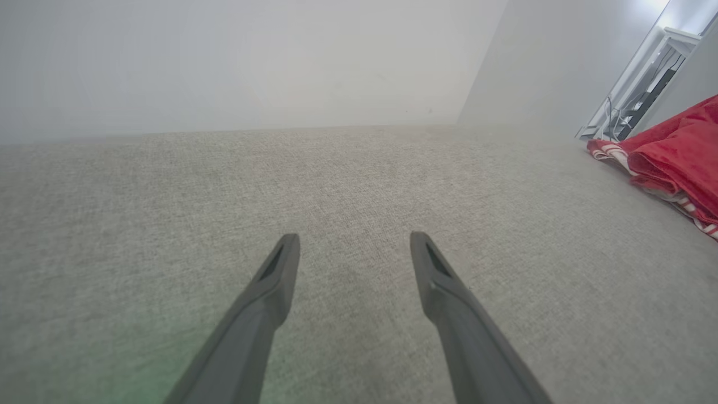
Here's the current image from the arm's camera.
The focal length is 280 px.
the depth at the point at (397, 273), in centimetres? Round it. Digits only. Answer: 13
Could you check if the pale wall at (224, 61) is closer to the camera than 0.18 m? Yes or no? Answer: No
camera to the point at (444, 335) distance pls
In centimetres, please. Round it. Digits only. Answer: 8
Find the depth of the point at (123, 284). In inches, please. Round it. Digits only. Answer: 4
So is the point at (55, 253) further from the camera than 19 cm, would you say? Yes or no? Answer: No
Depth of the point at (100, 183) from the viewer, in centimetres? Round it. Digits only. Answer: 15
